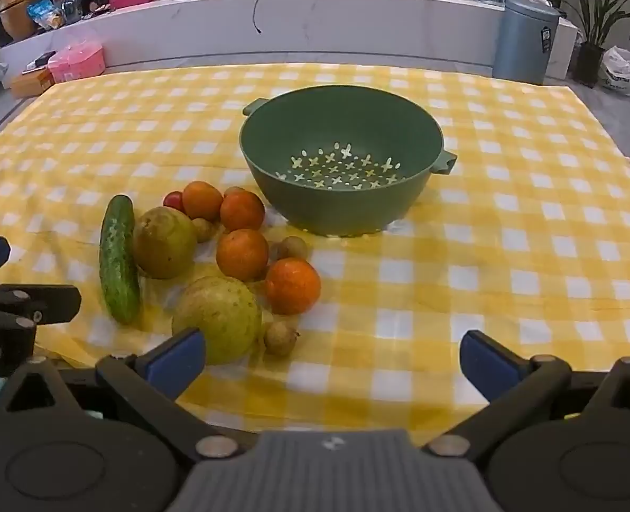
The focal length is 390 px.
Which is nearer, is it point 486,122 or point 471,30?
point 486,122

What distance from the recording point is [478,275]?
349 millimetres

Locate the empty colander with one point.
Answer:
(342, 160)

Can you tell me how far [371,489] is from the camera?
48 mm

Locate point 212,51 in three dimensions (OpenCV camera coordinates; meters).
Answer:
(-0.524, -1.013, 1.755)

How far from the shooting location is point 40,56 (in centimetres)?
177.4

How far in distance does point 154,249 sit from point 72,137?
40.3 centimetres

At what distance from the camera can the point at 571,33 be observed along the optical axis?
1.382m

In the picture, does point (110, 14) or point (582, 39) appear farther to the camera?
point (110, 14)

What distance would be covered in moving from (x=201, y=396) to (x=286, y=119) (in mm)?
308

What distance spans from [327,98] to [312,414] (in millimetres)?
342

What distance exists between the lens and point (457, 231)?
38.6cm

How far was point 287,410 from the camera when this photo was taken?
0.279 meters

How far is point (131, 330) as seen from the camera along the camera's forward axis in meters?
0.322

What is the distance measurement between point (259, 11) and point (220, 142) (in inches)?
57.54

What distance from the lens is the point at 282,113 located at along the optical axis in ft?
1.403

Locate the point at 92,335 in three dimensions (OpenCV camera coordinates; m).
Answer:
(-0.205, 0.074, 0.318)

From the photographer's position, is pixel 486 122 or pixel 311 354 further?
pixel 486 122
